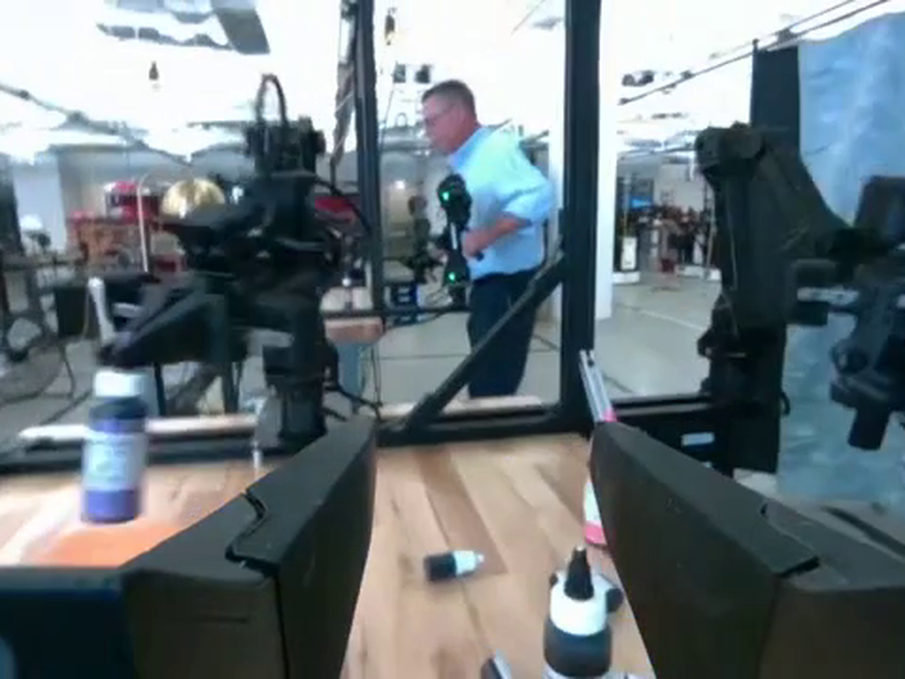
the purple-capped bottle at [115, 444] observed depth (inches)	14
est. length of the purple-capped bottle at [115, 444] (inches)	4
